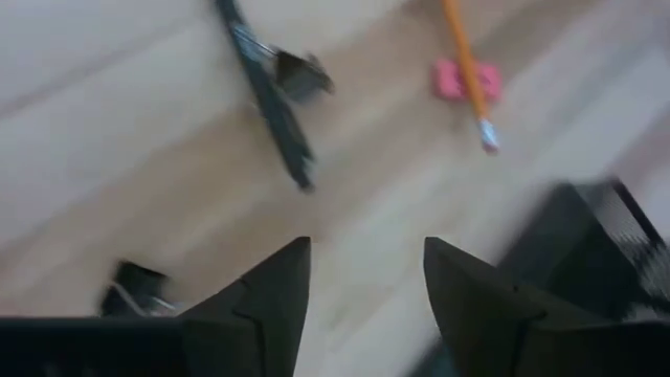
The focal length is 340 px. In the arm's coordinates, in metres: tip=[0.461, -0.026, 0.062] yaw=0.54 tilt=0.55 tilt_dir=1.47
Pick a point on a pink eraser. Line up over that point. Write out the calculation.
Pink eraser: at (456, 79)
Spot straight below the gripper: (309, 234)
Error right in the image ≈ 0.086 m
Error up in the image ≈ 0.092 m
Image right, in the arm's axes = (cos(yaw), sin(yaw)) = (cos(0.54), sin(0.54)) = (0.858, 0.514)
Image up, in the arm's axes = (-sin(yaw), cos(yaw)) = (-0.514, 0.858)
Move = error right × image right + error up × image up = 0.086 × (0.858, 0.514) + 0.092 × (-0.514, 0.858) = (0.026, 0.123) m
Goal = tip + move = (0.461, -0.026) + (0.026, 0.123) = (0.487, 0.097) m
Distance to move = √(0.026² + 0.123²) = 0.126 m
Lined up to begin with (within 0.02 m)? 0.126 ≥ 0.02, so no
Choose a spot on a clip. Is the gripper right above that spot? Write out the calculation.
Clip: at (302, 73)
Spot straight below the gripper: (309, 234)
Error right in the image ≈ -0.013 m
Error up in the image ≈ 0.072 m
Image right, in the arm's axes = (cos(yaw), sin(yaw)) = (cos(0.54), sin(0.54)) = (0.858, 0.514)
Image up, in the arm's axes = (-sin(yaw), cos(yaw)) = (-0.514, 0.858)
Move = error right × image right + error up × image up = -0.013 × (0.858, 0.514) + 0.072 × (-0.514, 0.858) = (-0.048, 0.055) m
Goal = tip + move = (0.461, -0.026) + (-0.048, 0.055) = (0.413, 0.029) m
Distance to move = √((-0.048)² + 0.055²) = 0.073 m
Lined up (within 0.02 m)? 0.073 ≥ 0.02, so no
